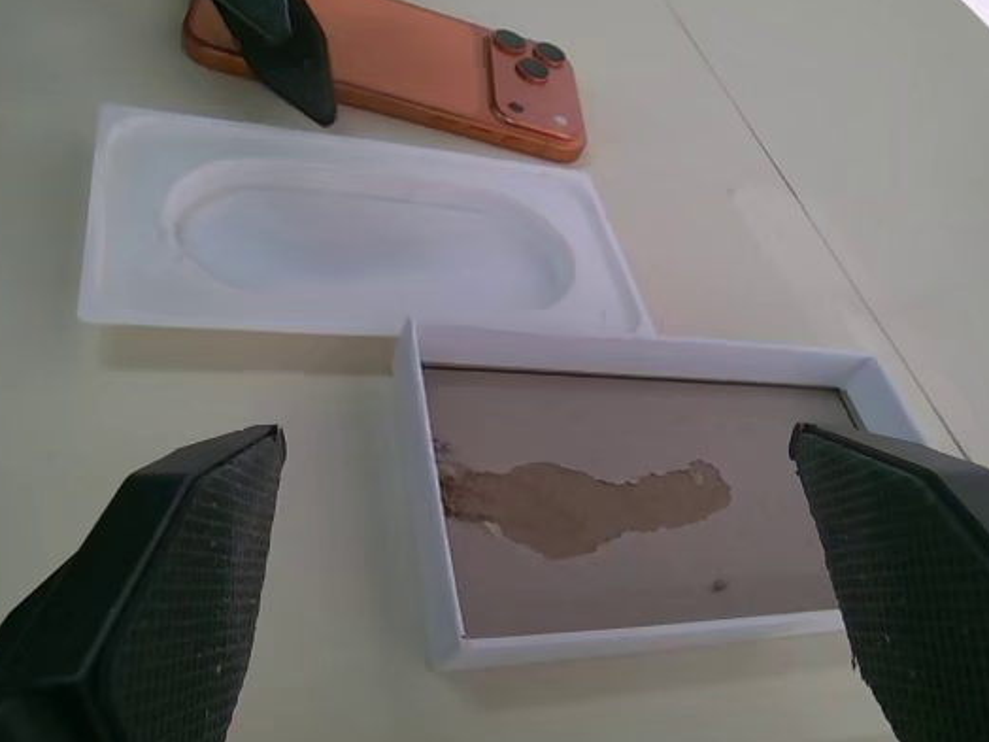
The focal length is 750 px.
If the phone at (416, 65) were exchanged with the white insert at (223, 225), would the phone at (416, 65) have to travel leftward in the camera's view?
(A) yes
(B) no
A
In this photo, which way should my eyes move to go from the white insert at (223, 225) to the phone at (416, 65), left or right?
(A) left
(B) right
B
